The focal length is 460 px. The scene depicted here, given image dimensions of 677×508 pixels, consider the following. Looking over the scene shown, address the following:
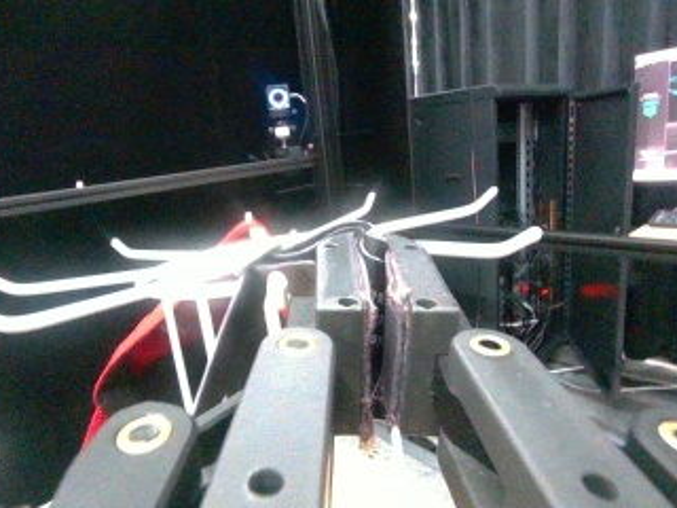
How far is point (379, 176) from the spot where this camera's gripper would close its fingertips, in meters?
1.708

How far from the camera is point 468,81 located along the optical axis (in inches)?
78.81

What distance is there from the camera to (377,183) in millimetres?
1775

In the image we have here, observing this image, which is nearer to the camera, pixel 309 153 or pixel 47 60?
pixel 47 60

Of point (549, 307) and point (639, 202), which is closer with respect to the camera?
point (639, 202)

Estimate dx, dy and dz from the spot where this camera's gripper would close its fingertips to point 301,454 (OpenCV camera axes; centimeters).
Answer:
(-0.9, 1.6, -6.1)

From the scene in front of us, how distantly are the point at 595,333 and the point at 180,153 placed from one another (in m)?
1.509

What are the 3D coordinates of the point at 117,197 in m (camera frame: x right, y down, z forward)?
(-0.548, -0.139, 1.115)

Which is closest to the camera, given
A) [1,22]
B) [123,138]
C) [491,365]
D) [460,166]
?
[491,365]

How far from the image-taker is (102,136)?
43.93 inches

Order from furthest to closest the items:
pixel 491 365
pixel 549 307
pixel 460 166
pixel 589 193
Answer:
pixel 549 307
pixel 589 193
pixel 460 166
pixel 491 365

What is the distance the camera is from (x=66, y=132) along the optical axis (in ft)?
3.490

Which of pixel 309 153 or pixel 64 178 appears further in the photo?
pixel 309 153

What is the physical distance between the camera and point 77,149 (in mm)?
1080

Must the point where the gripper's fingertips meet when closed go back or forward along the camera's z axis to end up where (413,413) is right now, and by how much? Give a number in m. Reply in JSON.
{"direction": "back", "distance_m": 0.027}

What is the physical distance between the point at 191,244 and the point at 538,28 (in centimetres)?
156.2

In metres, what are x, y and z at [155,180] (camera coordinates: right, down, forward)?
(-0.474, -0.189, 1.169)

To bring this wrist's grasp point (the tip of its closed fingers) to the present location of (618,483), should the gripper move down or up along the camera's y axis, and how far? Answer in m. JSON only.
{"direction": "down", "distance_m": 0.017}

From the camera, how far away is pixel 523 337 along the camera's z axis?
1.782 meters

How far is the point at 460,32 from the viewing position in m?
1.958

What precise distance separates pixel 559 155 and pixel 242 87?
1.260 meters

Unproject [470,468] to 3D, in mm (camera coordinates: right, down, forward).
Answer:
(20, 33, 70)

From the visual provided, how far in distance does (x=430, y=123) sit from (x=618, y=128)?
0.556 meters

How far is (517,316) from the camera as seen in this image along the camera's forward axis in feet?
5.901

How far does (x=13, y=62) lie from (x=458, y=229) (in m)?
1.118

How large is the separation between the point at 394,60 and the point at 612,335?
3.835 feet

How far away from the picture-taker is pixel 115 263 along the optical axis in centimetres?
117.0
